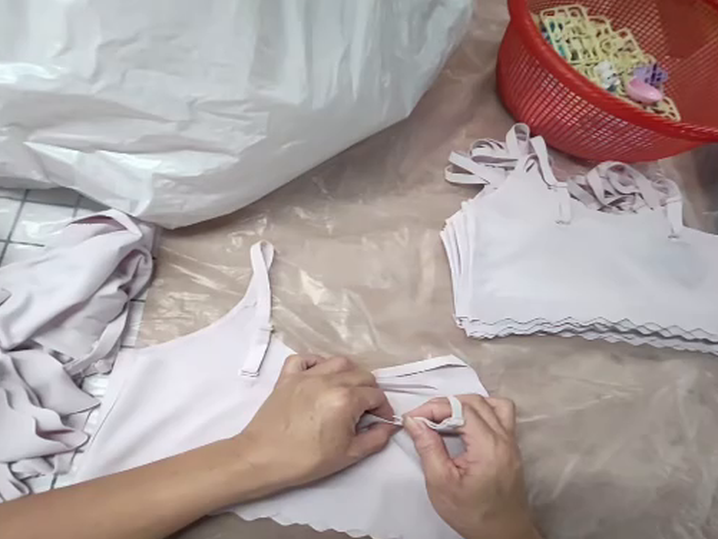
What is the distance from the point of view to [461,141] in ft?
1.730

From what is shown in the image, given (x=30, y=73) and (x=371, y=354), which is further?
(x=371, y=354)

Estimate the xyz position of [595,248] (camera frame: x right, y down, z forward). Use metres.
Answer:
(0.211, -0.020, 0.440)

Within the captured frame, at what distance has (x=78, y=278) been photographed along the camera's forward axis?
0.924ft

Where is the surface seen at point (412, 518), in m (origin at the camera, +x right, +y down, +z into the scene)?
(0.038, 0.234, 0.289)

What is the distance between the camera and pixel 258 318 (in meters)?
0.342

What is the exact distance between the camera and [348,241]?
40.8 centimetres

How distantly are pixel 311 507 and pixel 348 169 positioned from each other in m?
0.363

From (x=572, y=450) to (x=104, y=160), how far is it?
0.447 metres

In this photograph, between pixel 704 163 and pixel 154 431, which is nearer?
pixel 154 431

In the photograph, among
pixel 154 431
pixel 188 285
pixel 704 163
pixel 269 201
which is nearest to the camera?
pixel 154 431

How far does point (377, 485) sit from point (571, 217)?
351mm

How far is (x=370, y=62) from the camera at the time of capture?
33.4 cm

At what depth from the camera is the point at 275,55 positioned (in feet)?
0.930

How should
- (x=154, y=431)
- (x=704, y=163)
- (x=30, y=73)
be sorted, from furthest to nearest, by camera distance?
1. (x=704, y=163)
2. (x=154, y=431)
3. (x=30, y=73)

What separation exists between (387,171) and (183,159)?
20.4cm

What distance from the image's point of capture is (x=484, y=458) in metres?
0.271

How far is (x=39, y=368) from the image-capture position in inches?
10.25

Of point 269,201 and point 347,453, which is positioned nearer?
point 347,453

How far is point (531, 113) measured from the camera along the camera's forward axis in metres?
0.536

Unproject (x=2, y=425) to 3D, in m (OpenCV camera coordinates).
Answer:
(-0.210, 0.120, 0.236)

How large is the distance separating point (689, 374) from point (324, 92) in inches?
18.22

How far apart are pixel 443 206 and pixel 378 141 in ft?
0.320
